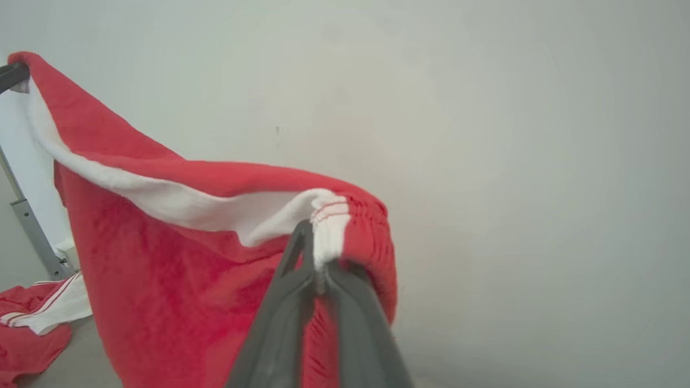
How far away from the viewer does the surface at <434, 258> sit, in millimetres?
425 mm
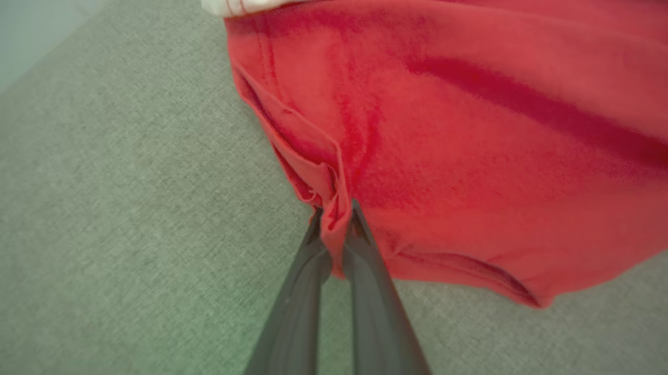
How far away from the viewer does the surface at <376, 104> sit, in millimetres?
104 mm
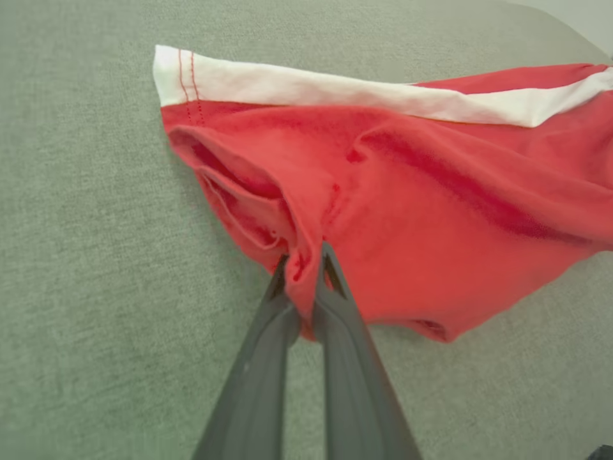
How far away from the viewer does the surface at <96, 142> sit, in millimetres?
154 mm
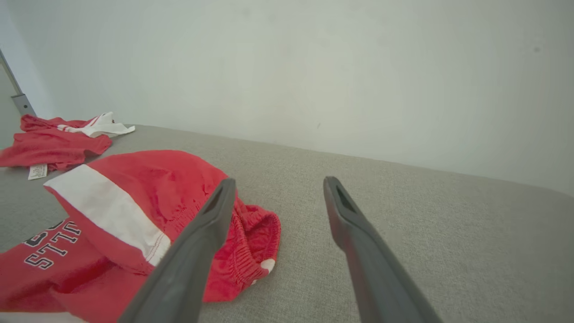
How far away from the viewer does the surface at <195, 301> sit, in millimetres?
67 mm
